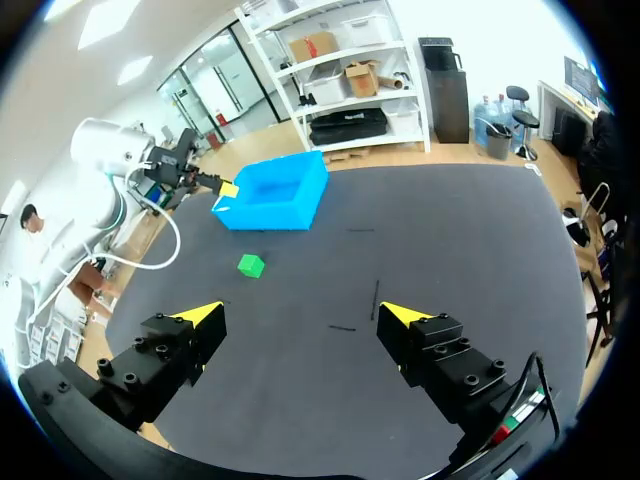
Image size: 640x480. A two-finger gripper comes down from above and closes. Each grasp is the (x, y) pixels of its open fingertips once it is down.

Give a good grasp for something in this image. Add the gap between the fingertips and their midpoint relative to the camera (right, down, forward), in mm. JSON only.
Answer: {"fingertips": [[248, 285], [261, 254]], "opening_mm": 65, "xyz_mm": [-96, 64, 365]}

